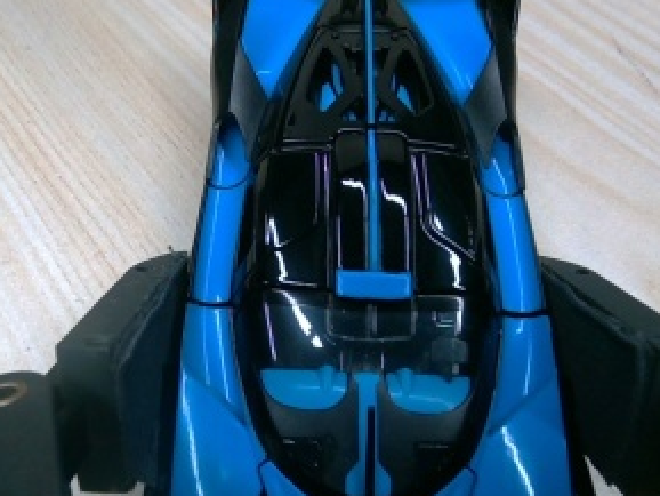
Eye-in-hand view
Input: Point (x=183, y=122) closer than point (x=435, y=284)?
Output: No
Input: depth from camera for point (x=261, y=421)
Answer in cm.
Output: 7.1
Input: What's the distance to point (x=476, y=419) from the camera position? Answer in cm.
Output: 7.2
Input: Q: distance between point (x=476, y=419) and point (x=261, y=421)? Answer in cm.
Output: 3.1
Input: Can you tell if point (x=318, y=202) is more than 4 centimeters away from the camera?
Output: Yes
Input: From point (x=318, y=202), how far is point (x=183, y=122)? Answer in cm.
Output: 7.0
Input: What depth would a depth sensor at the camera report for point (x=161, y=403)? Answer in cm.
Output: 7.3
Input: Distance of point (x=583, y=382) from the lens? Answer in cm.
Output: 7.4
